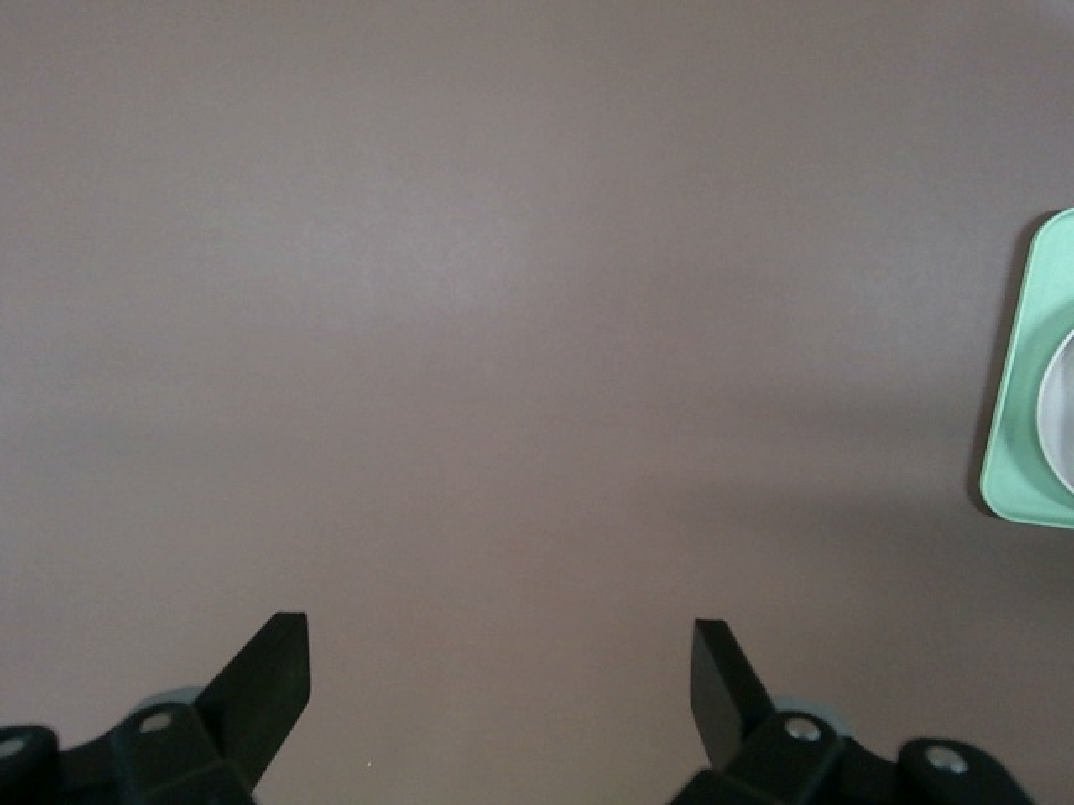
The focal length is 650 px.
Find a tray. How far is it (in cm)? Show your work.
Pixel: (1019, 487)
Edge pixels: (1027, 269), (1027, 522)
Size in the image = 522 - 269 = 253 px
Real size ≈ 21.8 cm
Depth = focal length × real size / size in the image = 650 × 21.8 / 253 = 56.0 cm
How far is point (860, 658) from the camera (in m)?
0.597
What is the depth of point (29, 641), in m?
0.683
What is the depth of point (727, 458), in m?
0.586
